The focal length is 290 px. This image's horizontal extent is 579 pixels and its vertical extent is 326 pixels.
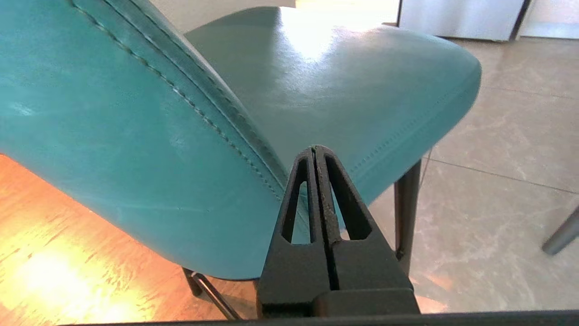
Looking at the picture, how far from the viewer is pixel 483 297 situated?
0.70 meters

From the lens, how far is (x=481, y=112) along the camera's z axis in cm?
123.1

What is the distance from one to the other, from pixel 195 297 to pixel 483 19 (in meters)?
1.97

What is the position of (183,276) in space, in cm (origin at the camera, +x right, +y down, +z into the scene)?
(-31.3, 32.1, 81.9)

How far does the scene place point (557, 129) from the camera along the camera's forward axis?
3.612 feet

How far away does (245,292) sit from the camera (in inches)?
30.27

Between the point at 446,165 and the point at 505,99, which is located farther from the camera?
the point at 505,99

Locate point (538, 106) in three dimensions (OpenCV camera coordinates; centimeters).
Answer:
(103.6, -24.3, 121.5)

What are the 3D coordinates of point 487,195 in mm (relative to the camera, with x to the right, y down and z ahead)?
(619, 101, 915)

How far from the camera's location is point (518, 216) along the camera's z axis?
84.9cm

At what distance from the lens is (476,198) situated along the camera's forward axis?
2.987 feet

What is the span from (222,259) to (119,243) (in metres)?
0.92

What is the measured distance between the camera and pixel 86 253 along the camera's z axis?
0.92 metres

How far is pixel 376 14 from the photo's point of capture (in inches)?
87.28

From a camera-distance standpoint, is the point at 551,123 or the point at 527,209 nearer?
the point at 527,209

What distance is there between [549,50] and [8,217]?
263.3 cm

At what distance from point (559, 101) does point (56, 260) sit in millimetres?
2005

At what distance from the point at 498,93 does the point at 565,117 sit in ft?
0.87

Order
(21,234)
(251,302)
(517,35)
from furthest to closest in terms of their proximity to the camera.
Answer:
(517,35) → (21,234) → (251,302)

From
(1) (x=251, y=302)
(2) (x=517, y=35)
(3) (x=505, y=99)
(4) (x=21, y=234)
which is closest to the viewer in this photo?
(1) (x=251, y=302)

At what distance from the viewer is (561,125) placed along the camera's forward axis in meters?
1.11

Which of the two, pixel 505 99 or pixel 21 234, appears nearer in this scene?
pixel 21 234

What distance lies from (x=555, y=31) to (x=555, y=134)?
918mm
